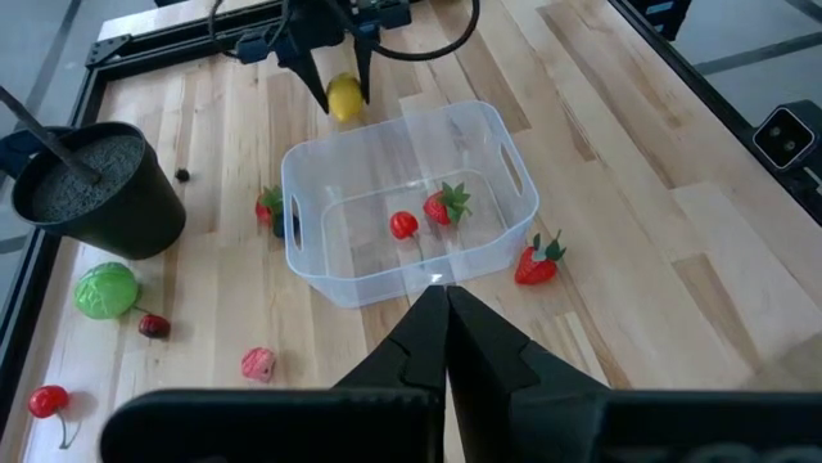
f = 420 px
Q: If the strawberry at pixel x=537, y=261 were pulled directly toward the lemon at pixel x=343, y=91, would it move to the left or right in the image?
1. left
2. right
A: 1
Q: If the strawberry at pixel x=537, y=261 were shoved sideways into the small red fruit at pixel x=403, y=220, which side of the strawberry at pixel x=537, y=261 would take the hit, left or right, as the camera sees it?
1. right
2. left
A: 2
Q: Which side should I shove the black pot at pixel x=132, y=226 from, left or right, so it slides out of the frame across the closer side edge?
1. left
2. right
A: 2
